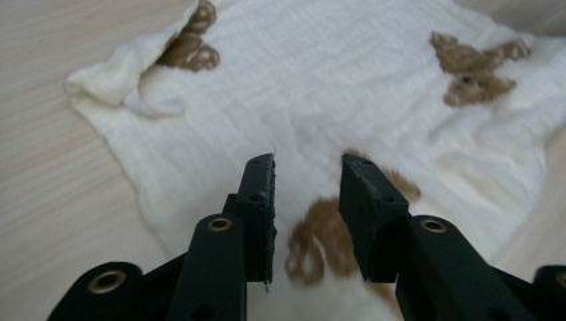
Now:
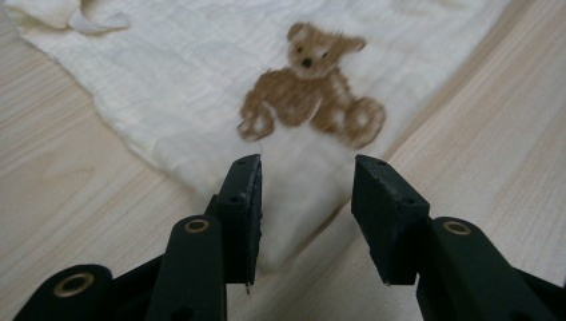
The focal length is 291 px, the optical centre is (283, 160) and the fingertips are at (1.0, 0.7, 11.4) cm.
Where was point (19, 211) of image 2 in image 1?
out of view
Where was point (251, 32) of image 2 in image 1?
[303, 147]
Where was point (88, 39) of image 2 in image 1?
[140, 120]
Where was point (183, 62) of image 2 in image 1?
[234, 171]
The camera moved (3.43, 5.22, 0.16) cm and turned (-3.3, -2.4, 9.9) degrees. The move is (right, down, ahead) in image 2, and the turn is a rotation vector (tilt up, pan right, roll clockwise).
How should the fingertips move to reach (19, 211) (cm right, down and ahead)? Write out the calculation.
In image 1: out of view, so can't triangulate
Depth: about 12.2 cm
Right of the camera = (x - centre x) * depth / focal length = (19 - 283) * 12.2 / 291 = -11.1 cm
Down from the camera = (y - centre y) * depth / focal length = (211 - 160) * 12.2 / 291 = 2.1 cm
Offset = (right, down, depth) - fingertips = (-11.1, 2.1, 12.2) - (1.0, 0.7, 11.4) = (-12.1, 1.4, 0.8) cm
Would closing now pinch that exact spot? no
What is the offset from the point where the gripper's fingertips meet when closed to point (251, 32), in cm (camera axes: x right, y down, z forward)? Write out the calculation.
In image 1: (303, 147)
Lens distortion: small
With the camera's turn undone = (303, 147) rotated by (3.3, 2.4, -9.9) degrees = (311, 126)
Shift in y = 126 - 32 = 94 px
Pixels from centre = 126 - 160 = -34 px
Depth = (focal length * move down - pixels from centre * move ahead) / shift = (291 * 5.22 - (-34) * 0.16) / 94 = (1519.02 - (-5.44)) / 94 = 1524.46 / 94 = 16.2 cm
Right of the camera = (x - centre x) * depth / focal length = (251 - 283) * 16.2 / 291 = -1.8 cm
Down from the camera = (y - centre y) * depth / focal length = (32 - 160) * 16.2 / 291 = -7.1 cm
Offset = (right, down, depth) - fingertips = (-1.8, -7.1, 16.2) - (1.0, 0.7, 11.4) = (-2.8, -7.8, 4.8) cm
Would closing now pinch that exact spot? no
